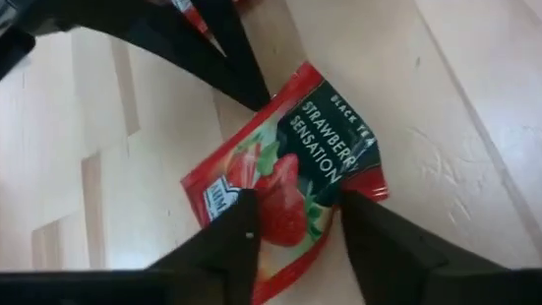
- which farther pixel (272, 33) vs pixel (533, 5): pixel (272, 33)
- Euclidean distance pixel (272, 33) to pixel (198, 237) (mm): 94
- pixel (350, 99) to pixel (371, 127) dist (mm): 13
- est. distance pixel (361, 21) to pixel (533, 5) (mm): 52
